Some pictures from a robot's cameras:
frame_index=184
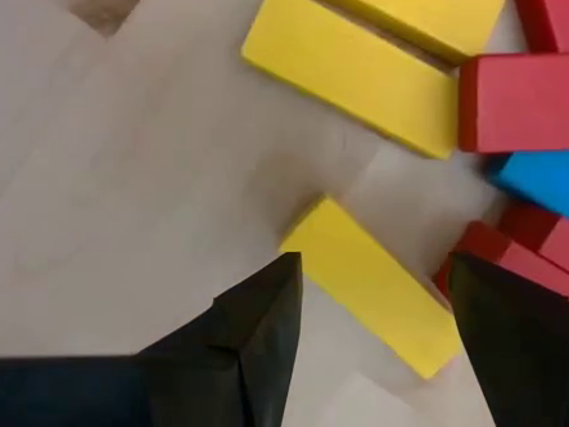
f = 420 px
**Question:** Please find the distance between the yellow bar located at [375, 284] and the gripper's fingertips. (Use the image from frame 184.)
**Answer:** ~35 millimetres

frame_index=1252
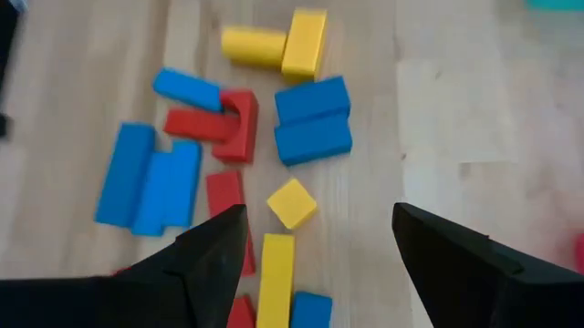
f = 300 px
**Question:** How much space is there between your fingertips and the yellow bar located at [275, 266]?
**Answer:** ~143 millimetres

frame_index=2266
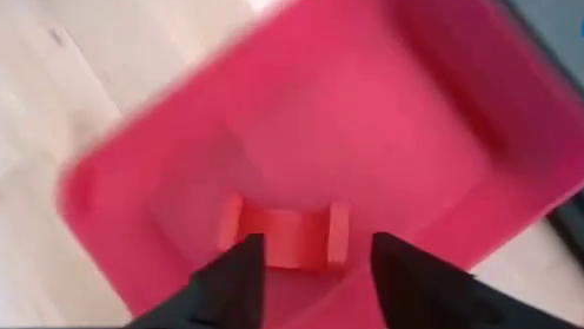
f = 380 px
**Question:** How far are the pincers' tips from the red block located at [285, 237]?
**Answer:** ~86 millimetres

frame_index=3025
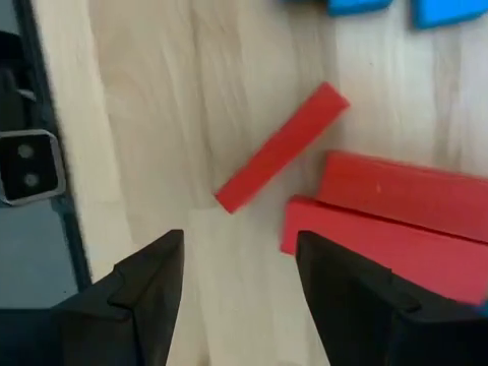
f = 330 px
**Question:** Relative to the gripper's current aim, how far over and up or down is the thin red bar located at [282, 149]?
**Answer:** Right: 21 millimetres, up: 17 millimetres

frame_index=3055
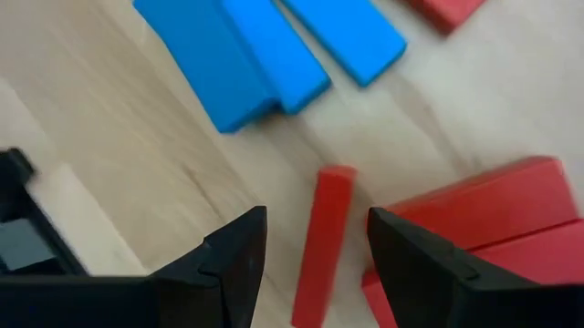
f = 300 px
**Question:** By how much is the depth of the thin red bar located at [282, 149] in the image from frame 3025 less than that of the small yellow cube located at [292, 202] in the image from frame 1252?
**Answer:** 78 millimetres

